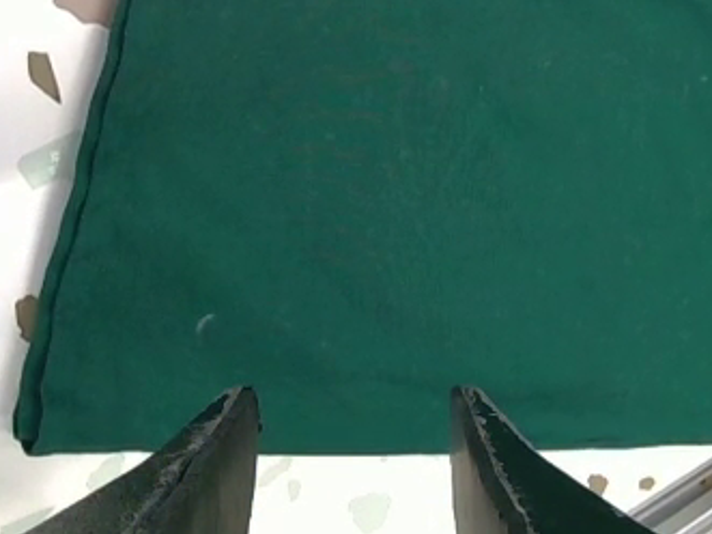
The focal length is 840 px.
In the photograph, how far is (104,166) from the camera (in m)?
0.205

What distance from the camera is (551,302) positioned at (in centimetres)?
30.8

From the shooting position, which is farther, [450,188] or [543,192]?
[543,192]

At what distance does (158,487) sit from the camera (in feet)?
0.321

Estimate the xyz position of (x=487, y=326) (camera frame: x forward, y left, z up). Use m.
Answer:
(0.296, -0.047, -0.021)

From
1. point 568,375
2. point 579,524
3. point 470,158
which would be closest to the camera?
point 579,524

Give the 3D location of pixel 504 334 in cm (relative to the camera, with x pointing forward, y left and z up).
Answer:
(30.2, -5.4, -2.4)

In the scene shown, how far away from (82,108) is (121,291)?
1.90 inches

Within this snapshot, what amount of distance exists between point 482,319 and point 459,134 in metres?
0.071

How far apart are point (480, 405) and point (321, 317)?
5.13 inches

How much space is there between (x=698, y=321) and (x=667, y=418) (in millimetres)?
50

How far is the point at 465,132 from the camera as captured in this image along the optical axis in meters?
0.257

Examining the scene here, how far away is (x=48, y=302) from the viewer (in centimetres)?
21.3

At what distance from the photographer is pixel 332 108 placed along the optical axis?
0.230m

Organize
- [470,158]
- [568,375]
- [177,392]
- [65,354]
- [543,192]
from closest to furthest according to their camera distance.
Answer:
[65,354] < [177,392] < [470,158] < [543,192] < [568,375]

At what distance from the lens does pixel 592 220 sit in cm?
30.2

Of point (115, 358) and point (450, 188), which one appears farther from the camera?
point (450, 188)

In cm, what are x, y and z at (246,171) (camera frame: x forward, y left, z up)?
(22.4, 2.9, 2.5)

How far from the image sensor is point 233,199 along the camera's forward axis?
226mm

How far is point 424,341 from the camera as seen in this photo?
0.283 m

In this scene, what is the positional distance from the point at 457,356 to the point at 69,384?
0.430 feet

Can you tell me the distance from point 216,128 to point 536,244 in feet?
0.422

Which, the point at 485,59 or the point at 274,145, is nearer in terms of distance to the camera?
the point at 274,145
